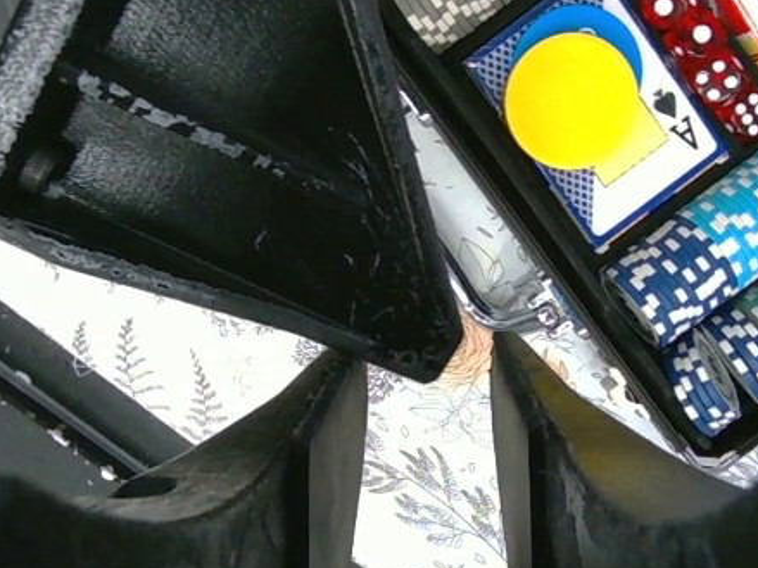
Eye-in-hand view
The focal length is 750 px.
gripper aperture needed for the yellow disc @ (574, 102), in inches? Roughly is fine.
I'd put it at 2 in.
